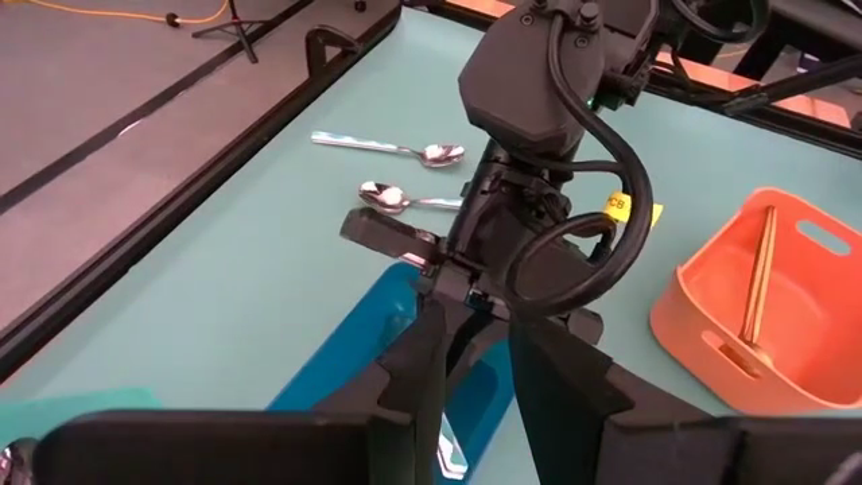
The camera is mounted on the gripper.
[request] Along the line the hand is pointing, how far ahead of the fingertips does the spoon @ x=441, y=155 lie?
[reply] 41.5 centimetres
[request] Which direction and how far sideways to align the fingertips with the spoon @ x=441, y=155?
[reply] left: 0.4 centimetres
